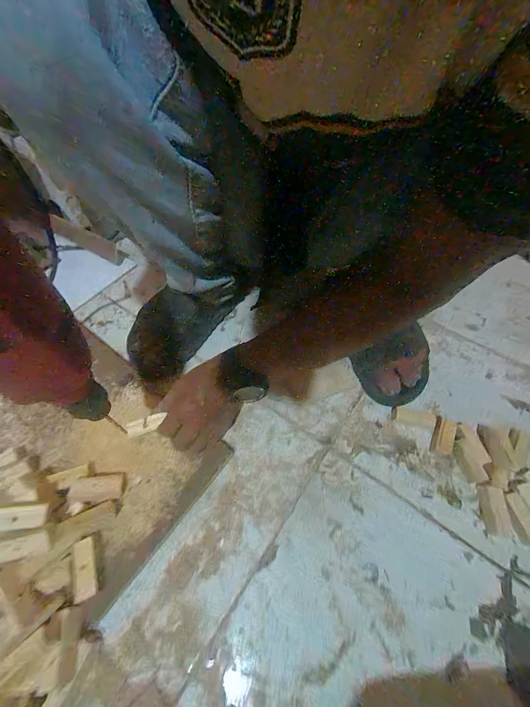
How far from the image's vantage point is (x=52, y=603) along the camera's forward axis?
0.890 ft

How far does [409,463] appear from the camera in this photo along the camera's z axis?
0.374 meters

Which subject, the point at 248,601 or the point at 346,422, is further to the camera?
the point at 346,422

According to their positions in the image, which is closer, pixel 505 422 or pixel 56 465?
pixel 56 465

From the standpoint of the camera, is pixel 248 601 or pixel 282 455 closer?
pixel 248 601

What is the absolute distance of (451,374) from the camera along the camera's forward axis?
0.460m

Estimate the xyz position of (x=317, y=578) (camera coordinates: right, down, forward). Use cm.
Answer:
(5.7, 24.4, 31.1)

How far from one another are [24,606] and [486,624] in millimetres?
442

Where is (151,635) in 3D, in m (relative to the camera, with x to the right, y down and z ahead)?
(-0.113, 0.280, 0.285)

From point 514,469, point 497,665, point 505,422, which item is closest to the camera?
point 497,665

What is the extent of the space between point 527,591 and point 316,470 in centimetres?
24.2

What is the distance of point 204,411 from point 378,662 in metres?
0.309

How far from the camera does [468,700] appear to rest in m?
0.258

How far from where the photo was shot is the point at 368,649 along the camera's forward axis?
0.920ft

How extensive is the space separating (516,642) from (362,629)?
5.74 inches

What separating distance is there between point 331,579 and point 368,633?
5.3 cm

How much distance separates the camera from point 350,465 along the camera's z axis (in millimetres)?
371

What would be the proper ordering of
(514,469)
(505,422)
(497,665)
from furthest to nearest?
(505,422) > (514,469) > (497,665)

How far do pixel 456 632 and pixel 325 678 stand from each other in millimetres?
137

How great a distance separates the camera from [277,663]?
0.275m

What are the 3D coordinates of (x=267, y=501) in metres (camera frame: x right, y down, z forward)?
(0.003, 0.181, 0.350)

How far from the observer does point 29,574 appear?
272 millimetres

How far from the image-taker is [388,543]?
1.078 ft
